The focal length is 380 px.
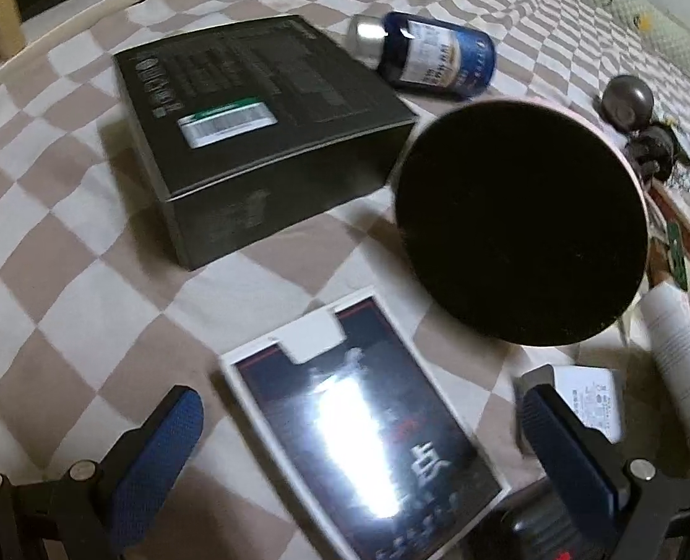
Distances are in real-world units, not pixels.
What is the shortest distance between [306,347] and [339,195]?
68mm

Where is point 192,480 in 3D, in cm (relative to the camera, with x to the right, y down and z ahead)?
(-4.8, 6.2, 9.9)

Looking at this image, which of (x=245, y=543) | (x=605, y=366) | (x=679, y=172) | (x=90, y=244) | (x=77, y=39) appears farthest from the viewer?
(x=679, y=172)

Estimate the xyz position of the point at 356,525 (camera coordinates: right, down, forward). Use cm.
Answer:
(0.3, 6.9, 9.1)

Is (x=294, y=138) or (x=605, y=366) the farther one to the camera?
(x=605, y=366)

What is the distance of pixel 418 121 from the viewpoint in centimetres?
13.6

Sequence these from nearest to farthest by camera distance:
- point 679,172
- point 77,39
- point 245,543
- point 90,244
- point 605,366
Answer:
point 245,543 < point 90,244 < point 605,366 < point 77,39 < point 679,172

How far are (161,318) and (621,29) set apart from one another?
3.016 ft

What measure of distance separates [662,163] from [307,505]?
1.103ft

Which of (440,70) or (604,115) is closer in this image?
(440,70)

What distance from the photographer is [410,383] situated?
4.54 inches

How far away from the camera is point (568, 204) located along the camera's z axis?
0.10 meters

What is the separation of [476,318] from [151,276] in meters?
0.13

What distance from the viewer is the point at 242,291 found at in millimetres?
134

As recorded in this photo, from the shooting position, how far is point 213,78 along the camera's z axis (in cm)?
12.3

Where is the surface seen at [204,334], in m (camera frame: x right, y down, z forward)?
(-0.048, 0.019, 0.123)

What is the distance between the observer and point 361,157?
13.8 centimetres

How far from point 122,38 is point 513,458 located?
0.35m

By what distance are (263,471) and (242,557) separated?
0.03m

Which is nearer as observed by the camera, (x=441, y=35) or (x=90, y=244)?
(x=90, y=244)

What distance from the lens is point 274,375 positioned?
10.7 cm

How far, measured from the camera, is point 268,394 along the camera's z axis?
0.10 metres

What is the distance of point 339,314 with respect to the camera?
0.399 feet
